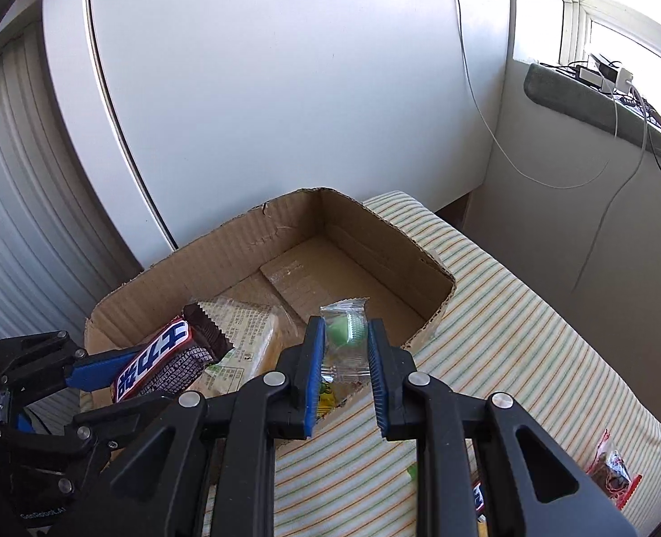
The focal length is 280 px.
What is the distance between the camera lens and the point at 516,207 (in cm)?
49.9

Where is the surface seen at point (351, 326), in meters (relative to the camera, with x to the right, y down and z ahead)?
(0.009, 0.024, 0.114)

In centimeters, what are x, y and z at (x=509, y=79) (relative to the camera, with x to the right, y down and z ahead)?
(34.7, -36.6, 35.8)

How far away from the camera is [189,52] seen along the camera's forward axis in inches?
5.71

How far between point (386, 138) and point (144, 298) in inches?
12.98

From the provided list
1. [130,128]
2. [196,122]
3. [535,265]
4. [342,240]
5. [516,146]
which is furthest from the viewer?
[535,265]

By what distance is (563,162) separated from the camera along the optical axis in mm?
350

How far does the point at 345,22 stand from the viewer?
0.628 feet

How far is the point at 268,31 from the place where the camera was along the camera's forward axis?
16.7 cm

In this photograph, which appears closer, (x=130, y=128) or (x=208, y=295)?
(x=130, y=128)

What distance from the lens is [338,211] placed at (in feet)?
0.829

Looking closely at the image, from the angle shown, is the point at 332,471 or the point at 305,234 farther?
the point at 305,234

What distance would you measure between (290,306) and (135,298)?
140 millimetres

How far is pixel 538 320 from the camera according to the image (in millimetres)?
198

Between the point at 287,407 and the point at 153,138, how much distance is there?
22.3 centimetres

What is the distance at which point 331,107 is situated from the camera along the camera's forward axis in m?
0.255

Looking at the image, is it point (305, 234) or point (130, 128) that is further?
point (305, 234)

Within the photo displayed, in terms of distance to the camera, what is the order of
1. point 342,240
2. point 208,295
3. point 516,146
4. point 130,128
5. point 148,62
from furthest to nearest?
point 516,146
point 342,240
point 208,295
point 130,128
point 148,62

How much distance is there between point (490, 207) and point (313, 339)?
2.077 feet

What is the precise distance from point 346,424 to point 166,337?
13.1 centimetres

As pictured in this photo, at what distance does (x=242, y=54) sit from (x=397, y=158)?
25.5cm

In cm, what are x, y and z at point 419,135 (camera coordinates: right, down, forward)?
(12.7, -19.2, 35.2)

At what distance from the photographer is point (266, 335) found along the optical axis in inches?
6.77
